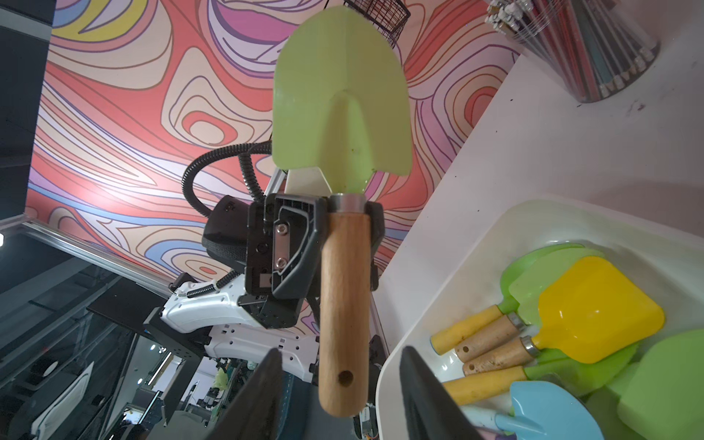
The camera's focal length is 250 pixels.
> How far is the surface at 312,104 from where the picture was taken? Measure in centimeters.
12.1cm
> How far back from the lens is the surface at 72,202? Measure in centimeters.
65.0cm
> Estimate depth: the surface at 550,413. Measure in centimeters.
20.9cm
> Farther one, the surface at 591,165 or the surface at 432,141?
The surface at 432,141
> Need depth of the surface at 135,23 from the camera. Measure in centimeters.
54.3cm
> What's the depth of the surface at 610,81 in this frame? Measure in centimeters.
31.2cm
